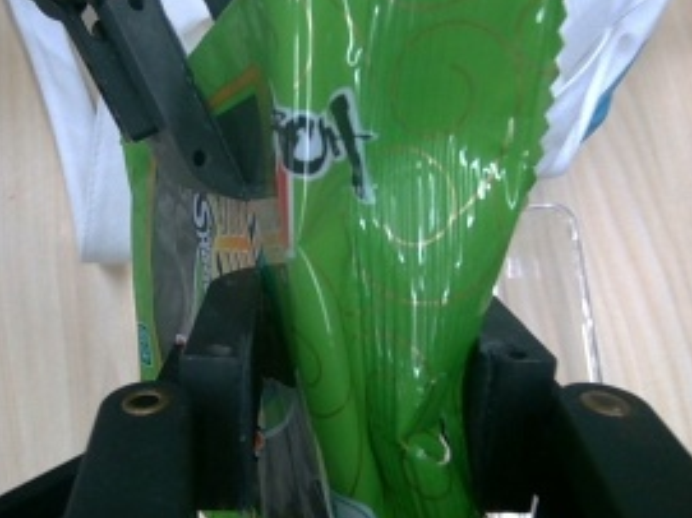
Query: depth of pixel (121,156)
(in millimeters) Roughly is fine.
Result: 230mm
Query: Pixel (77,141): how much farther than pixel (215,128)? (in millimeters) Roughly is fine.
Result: 198mm
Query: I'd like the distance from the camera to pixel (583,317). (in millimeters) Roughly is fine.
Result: 305mm
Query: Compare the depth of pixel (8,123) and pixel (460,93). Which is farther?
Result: pixel (8,123)
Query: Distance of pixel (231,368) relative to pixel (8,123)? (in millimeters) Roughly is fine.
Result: 289mm
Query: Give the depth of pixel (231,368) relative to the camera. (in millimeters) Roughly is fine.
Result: 69mm
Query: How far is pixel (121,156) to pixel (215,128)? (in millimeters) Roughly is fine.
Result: 166mm
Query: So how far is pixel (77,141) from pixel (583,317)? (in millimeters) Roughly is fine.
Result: 284mm
